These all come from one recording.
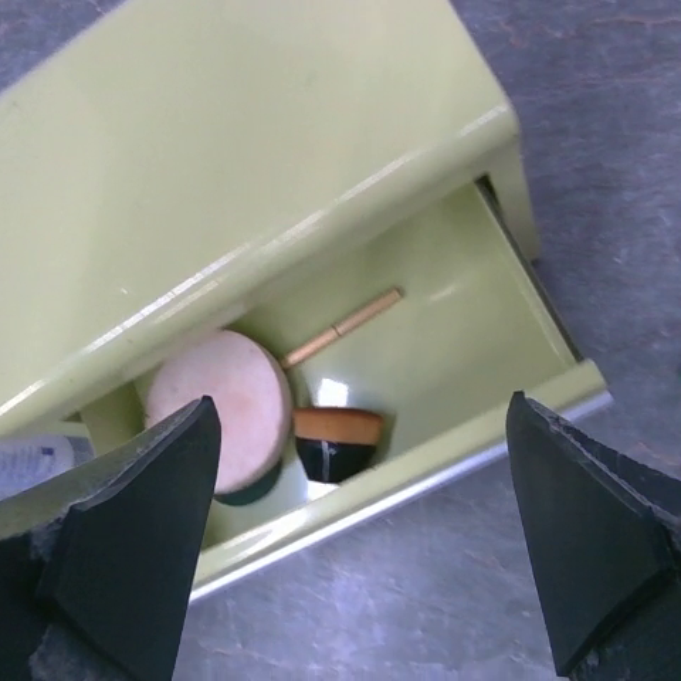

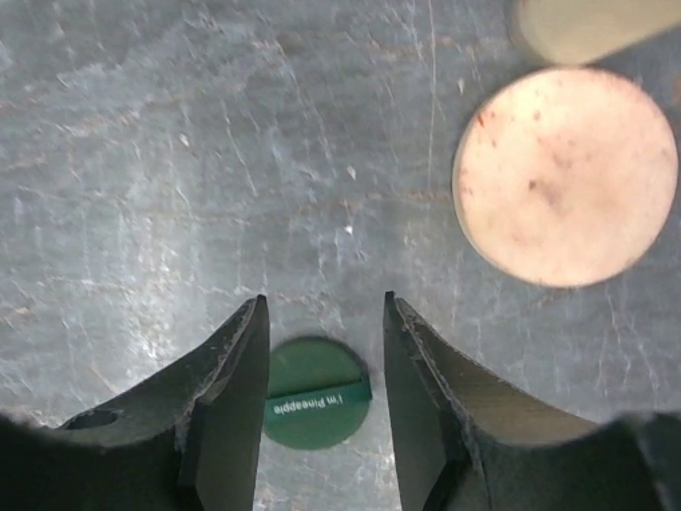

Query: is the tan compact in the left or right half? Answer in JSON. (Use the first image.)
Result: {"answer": "left"}
